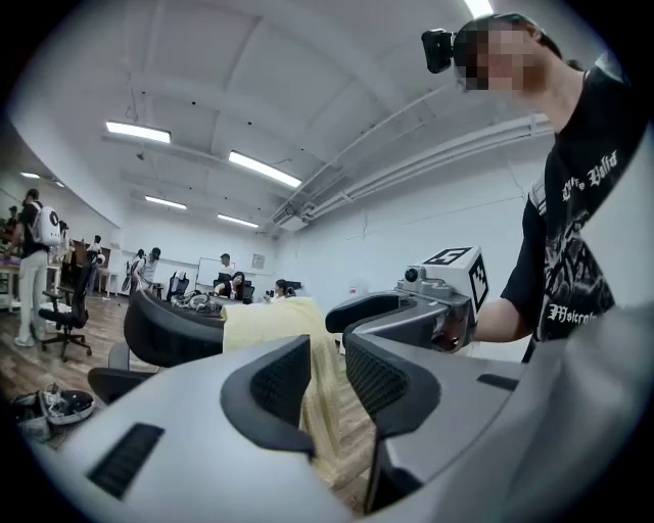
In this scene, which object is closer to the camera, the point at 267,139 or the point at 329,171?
the point at 267,139

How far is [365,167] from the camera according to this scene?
2.81m

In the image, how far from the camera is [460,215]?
1.59 m

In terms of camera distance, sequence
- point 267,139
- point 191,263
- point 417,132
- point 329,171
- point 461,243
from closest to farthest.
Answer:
point 461,243 → point 417,132 → point 267,139 → point 329,171 → point 191,263

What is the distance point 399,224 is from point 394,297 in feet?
8.08

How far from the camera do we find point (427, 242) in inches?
75.20

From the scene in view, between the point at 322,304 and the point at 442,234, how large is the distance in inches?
104.81

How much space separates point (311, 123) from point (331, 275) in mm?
2898

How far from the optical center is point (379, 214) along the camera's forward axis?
263.1 centimetres

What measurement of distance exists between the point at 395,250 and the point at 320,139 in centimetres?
234.6

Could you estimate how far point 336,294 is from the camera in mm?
3084

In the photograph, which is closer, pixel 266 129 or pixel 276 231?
pixel 266 129

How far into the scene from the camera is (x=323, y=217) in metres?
3.97

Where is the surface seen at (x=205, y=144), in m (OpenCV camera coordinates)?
(-2.378, -2.300, 2.152)

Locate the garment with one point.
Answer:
(275, 319)

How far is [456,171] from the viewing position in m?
1.63

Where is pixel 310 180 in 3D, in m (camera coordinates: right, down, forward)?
(-0.279, -1.397, 2.500)

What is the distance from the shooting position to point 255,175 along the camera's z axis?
302.3 centimetres
